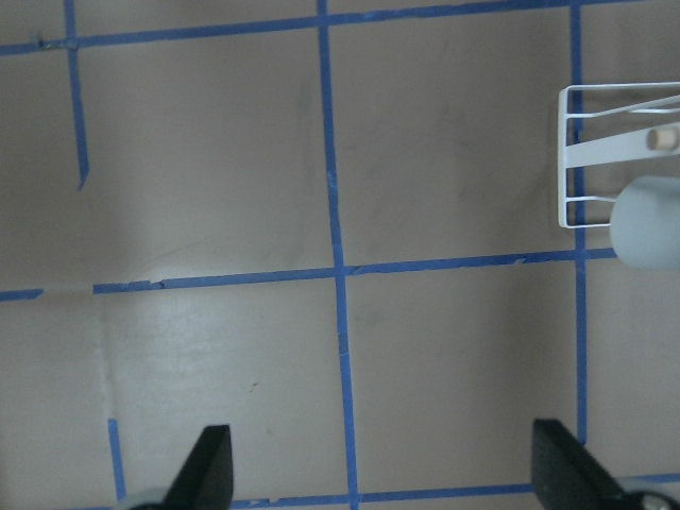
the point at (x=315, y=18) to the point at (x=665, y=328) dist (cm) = 45.9
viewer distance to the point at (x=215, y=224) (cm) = 49.0
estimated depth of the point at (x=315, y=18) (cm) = 46.7
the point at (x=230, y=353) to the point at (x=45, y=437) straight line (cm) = 21.9
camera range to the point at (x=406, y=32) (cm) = 46.6
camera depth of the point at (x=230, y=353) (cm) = 50.4
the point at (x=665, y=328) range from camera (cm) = 49.2
